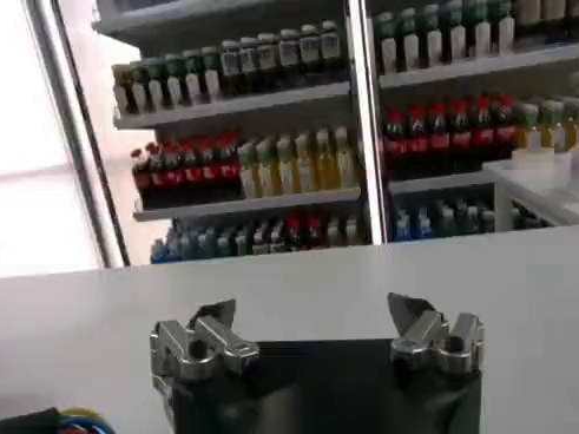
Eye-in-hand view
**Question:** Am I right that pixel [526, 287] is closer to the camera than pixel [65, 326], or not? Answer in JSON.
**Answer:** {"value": true}

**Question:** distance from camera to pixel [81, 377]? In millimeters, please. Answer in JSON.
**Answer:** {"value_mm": 421}

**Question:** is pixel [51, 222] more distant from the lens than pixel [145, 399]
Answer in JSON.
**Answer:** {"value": true}

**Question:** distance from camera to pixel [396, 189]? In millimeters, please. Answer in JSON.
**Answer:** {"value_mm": 1293}

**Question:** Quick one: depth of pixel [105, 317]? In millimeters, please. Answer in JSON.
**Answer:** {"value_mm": 551}

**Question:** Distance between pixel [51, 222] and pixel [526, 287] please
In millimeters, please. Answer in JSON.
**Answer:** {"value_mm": 2578}

